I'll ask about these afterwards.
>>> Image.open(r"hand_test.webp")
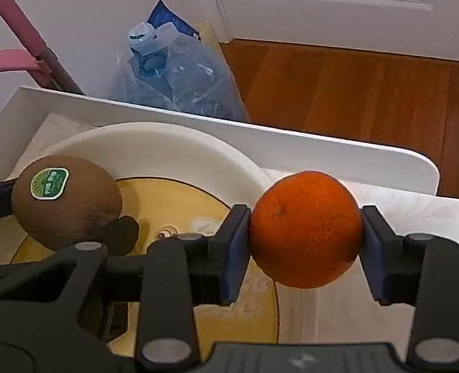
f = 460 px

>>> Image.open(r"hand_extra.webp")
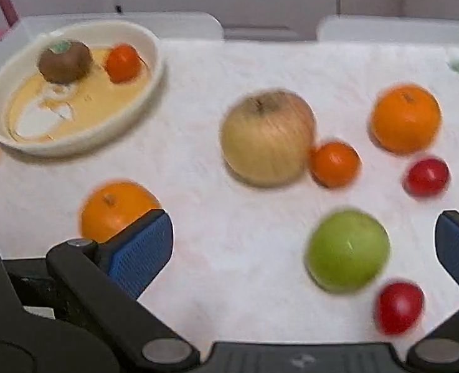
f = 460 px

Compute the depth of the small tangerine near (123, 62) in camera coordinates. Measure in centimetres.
43.8 cm
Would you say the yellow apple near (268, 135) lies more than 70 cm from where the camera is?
Nope
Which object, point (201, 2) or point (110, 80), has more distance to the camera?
Point (201, 2)
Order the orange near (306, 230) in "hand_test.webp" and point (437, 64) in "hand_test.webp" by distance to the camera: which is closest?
The orange near (306, 230) in "hand_test.webp"
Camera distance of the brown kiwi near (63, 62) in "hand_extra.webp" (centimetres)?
44.7 cm
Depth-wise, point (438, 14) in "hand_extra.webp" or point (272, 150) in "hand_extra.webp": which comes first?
Point (272, 150) in "hand_extra.webp"
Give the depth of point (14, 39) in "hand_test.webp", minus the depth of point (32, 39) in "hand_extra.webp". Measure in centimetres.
23.3 cm
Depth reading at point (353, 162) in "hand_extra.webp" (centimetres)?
32.9 cm
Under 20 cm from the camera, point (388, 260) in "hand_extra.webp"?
Nope
